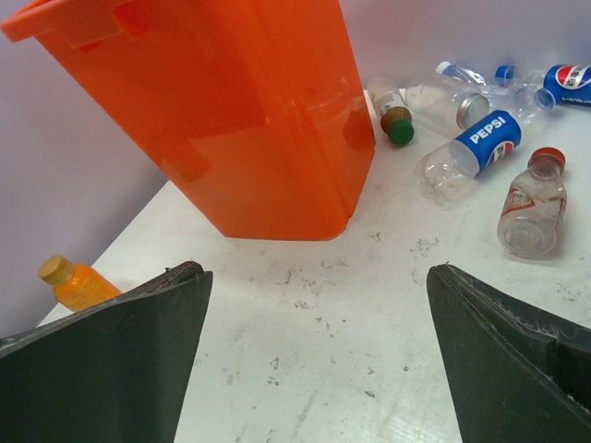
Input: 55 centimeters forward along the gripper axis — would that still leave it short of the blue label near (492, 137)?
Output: no
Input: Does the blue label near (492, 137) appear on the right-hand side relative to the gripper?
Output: yes
